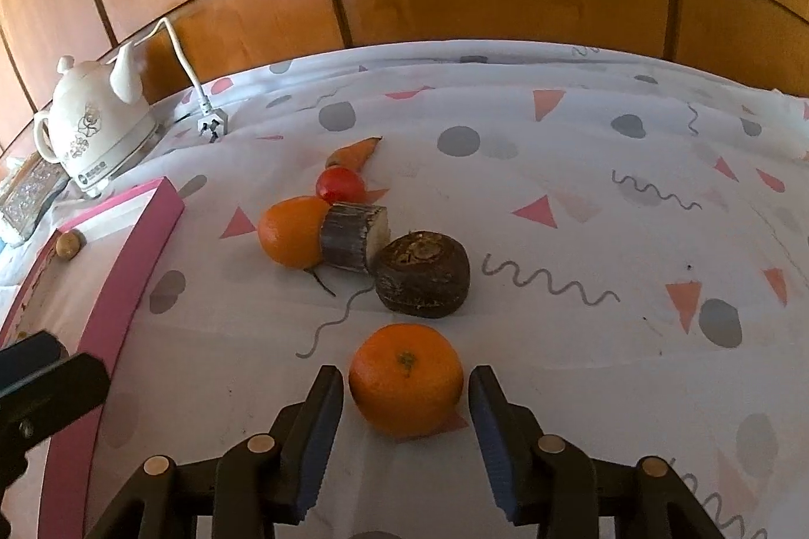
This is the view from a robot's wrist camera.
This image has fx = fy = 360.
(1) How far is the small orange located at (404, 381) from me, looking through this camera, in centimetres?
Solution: 11 centimetres
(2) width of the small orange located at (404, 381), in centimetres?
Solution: 4 centimetres
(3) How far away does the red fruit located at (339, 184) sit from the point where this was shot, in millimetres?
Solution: 199 millimetres
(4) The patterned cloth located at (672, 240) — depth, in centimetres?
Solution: 16 centimetres
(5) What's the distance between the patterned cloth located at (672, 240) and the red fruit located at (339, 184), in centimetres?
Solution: 19 centimetres
